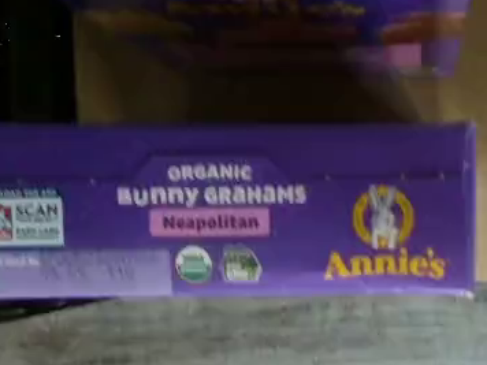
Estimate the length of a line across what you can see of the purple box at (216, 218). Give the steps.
Actual size: about 4.3 cm
Edge pixels: (216, 127), (216, 294)
Size in pixels = 294 - 127 = 167 px
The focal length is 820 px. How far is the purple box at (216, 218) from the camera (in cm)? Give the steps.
Depth = focal length * actual size / size in pixels = 820 * 4.3 / 167 = 21.1 cm
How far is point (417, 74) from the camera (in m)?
0.395
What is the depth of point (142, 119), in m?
0.418
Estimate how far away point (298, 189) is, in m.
0.212
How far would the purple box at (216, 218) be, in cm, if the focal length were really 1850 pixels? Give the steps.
Depth = focal length * actual size / size in pixels = 1850 * 4.3 / 167 = 47.6 cm
